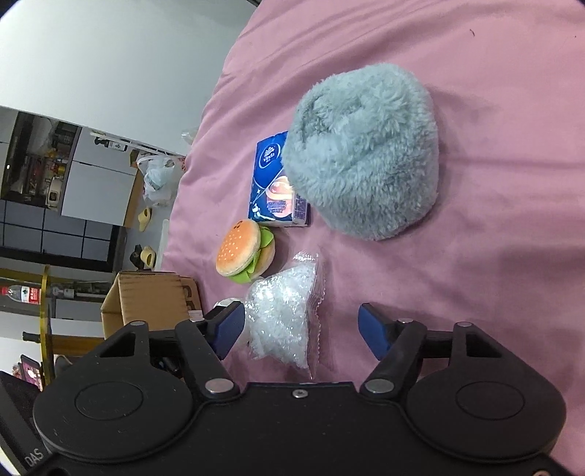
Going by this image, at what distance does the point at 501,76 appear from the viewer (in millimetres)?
99

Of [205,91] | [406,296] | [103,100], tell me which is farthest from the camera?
[205,91]

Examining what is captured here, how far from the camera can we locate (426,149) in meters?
0.095

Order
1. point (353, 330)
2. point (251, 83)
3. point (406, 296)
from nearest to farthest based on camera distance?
point (406, 296) < point (353, 330) < point (251, 83)

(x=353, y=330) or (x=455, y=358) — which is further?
(x=353, y=330)

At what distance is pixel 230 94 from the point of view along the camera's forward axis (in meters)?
0.285

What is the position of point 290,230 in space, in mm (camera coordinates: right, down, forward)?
(-7, -8, 203)

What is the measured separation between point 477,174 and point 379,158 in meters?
0.060

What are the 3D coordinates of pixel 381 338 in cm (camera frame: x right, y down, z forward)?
(3.1, 3.7, 9.8)

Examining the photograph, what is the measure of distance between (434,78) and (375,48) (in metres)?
0.055

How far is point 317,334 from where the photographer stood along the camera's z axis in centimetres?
16.4

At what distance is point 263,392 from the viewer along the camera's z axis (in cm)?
5.6

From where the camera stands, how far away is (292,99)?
8.33 inches

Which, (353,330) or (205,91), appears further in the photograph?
(205,91)

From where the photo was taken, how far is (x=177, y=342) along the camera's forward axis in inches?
3.14

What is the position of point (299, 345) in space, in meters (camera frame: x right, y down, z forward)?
(0.000, 0.059, 0.149)

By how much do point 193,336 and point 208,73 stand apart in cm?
134.2

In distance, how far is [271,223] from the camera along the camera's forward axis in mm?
196

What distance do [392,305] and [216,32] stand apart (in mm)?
1403

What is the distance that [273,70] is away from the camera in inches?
9.15

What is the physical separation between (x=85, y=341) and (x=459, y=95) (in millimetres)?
1111

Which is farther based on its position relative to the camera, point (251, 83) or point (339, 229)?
point (251, 83)

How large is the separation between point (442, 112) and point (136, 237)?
91.35 inches
